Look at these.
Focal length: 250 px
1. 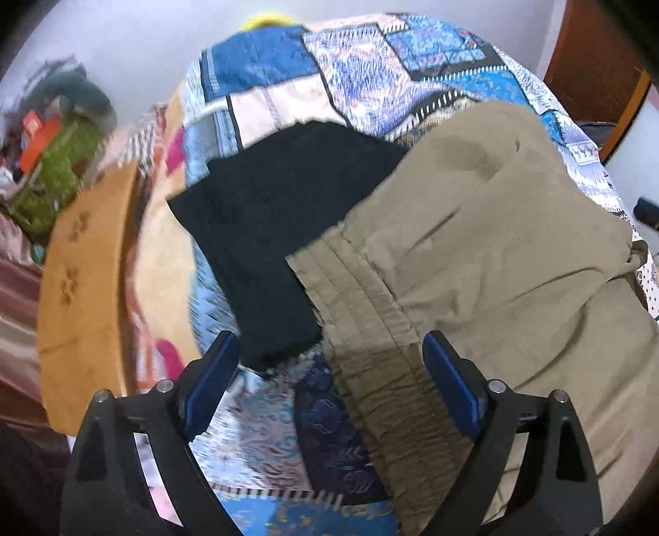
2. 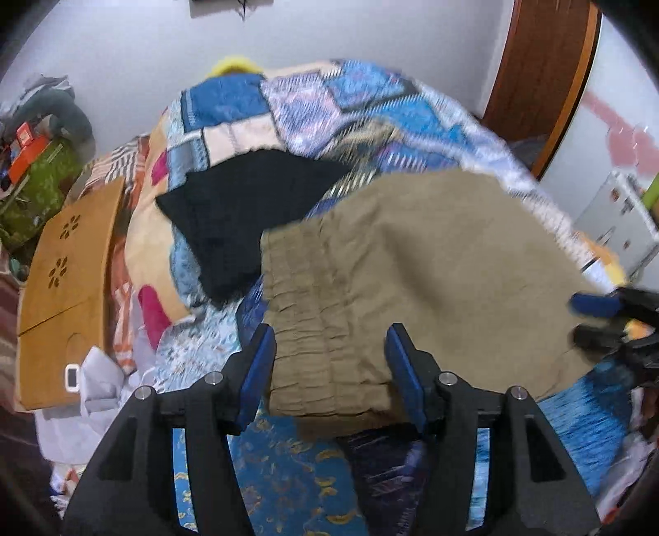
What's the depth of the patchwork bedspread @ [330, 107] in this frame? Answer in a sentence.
The z-distance from the camera to the patchwork bedspread @ [330, 107] is 21.4 inches.

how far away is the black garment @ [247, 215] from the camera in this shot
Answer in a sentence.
From where the picture was taken, the black garment @ [247, 215] is about 13.3 inches away.

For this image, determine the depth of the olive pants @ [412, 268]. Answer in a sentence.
The picture puts the olive pants @ [412, 268] at a depth of 6.3 inches.

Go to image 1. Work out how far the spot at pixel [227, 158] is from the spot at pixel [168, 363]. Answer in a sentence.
The distance of the spot at pixel [227, 158] from the spot at pixel [168, 363] is about 9.9 inches.

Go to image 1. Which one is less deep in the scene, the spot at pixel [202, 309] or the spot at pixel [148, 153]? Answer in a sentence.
Of the spot at pixel [202, 309] and the spot at pixel [148, 153], the shallower in depth is the spot at pixel [202, 309].

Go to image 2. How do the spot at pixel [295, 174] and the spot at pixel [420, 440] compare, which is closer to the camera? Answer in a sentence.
Looking at the spot at pixel [295, 174] and the spot at pixel [420, 440], the camera sits closer to the spot at pixel [420, 440].

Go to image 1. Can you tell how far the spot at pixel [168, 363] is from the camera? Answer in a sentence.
The spot at pixel [168, 363] lies at roughly 7.7 inches from the camera.

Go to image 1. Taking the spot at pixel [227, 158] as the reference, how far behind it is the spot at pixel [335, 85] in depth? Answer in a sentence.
Along the viewing axis, the spot at pixel [335, 85] lies beyond the spot at pixel [227, 158] by 2.6 inches.

